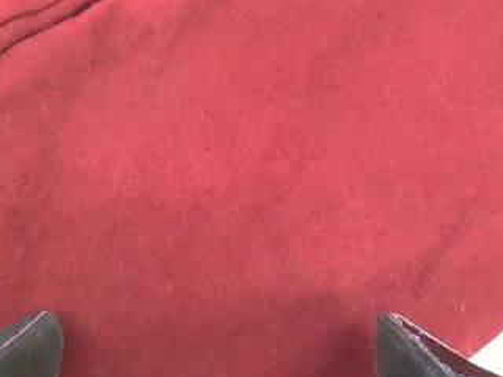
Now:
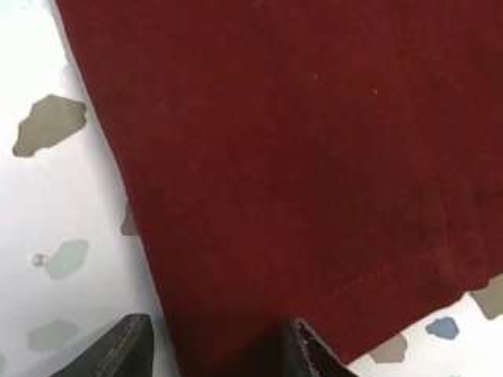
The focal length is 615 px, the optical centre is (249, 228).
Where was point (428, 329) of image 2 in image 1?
out of view
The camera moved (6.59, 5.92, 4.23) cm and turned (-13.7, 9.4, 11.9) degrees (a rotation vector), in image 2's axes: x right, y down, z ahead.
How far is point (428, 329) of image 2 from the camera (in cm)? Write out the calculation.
In image 1: out of view, so can't triangulate
Depth ≈ 18.2 cm
